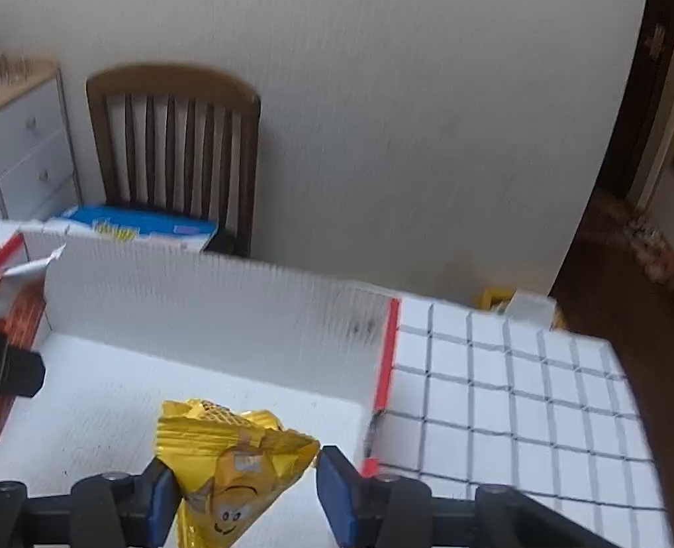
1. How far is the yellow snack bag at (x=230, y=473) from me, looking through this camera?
About 11.8 cm.
